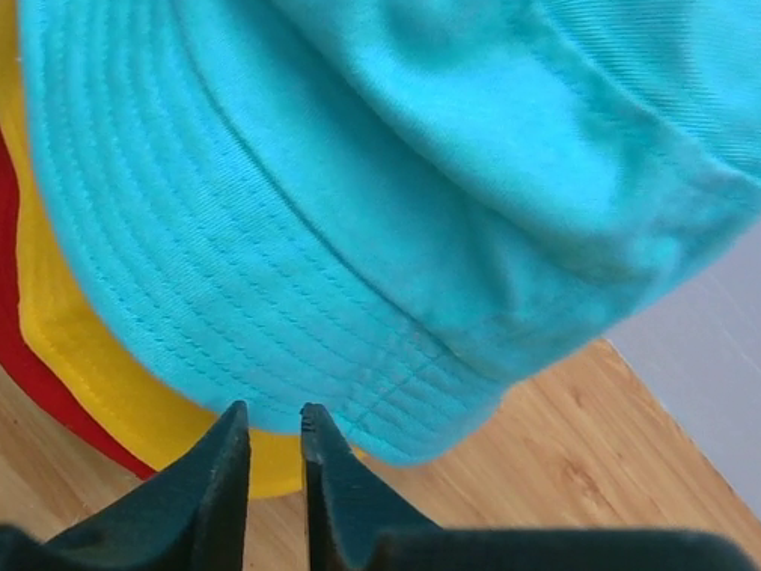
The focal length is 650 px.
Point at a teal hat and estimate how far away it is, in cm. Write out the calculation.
Pixel: (388, 174)
Endpoints: (51, 220), (754, 220)
Size in the image = 754 − 51 = 703 px
True size ≈ 16.7 cm
Depth = focal length × true size ÷ size in the image = 650 × 16.7 ÷ 703 = 15.4 cm
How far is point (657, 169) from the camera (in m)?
0.126
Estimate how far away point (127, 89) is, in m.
0.164
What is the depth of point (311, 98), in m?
0.149
